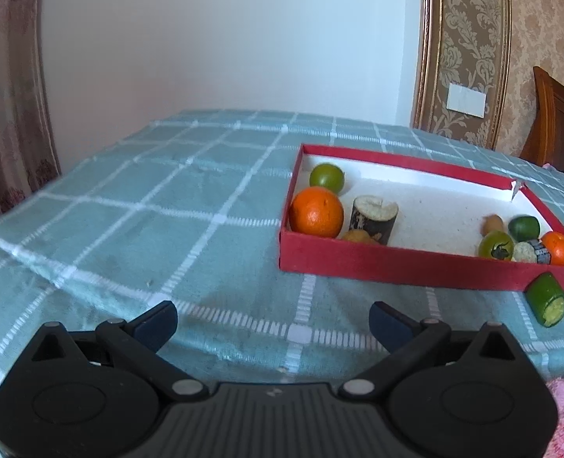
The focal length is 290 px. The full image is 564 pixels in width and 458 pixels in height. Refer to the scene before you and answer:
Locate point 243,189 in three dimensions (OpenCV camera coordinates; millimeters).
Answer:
(-40, -41, 302)

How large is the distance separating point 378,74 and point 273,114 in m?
0.421

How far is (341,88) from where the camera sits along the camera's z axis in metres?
0.807

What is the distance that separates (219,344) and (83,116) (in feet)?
3.162

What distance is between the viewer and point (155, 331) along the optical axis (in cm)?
10.8

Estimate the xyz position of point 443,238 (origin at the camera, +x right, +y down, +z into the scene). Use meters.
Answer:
(0.149, 0.008, 0.241)

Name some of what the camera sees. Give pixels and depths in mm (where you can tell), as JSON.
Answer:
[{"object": "green cut fruit", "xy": [523, 227], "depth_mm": 220}, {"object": "wooden headboard", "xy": [559, 121]}, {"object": "red box", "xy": [406, 266], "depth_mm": 180}]

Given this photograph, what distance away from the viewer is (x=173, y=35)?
2.200 ft

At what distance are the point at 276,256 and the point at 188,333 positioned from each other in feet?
0.294

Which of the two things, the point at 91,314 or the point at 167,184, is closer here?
the point at 91,314

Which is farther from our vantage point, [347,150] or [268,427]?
[347,150]

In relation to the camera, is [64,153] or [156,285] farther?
[64,153]

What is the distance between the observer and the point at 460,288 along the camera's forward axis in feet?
0.615

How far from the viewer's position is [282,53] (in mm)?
740

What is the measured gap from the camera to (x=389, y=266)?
18.2 cm

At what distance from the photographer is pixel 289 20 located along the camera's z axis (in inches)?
26.99

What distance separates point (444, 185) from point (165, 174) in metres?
0.345

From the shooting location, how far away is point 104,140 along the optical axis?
804 mm
